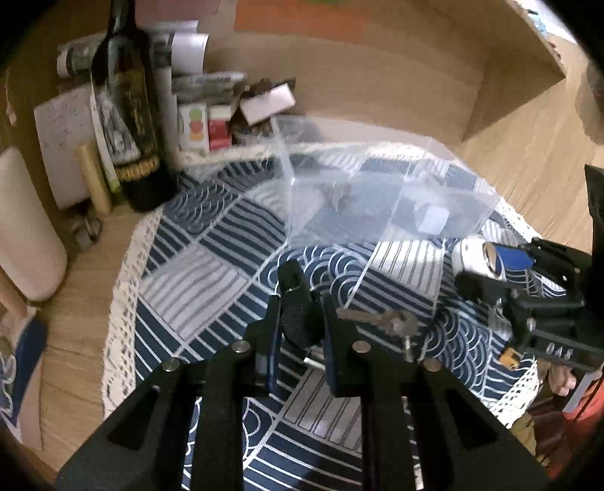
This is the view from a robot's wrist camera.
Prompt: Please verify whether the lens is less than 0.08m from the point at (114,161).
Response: nope

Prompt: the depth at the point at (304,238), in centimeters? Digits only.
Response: 19.7

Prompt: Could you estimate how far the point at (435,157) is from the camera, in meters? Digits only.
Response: 0.298

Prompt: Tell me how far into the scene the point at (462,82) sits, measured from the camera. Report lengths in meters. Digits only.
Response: 0.313

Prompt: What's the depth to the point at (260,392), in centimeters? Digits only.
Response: 6.3

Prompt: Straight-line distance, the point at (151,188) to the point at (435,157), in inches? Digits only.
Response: 15.4

